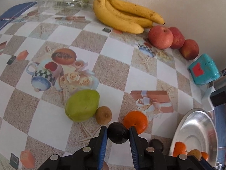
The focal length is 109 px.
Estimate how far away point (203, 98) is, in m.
0.274
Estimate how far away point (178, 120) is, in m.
0.212
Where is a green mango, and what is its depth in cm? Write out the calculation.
Pixel: (82, 105)
Endpoints: (79, 122), (84, 89)
Apparent span = sqrt((84 - 79)**2 + (122 - 89)**2) = 33 px
True span ~ 4.3 cm
Depth = focal length * true span / apparent span = 109 * 4.3 / 33 = 14.2 cm
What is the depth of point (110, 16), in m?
0.220
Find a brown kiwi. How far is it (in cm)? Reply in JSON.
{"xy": [104, 114], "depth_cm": 14.7}
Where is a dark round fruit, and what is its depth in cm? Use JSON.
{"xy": [118, 132], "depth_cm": 11.5}
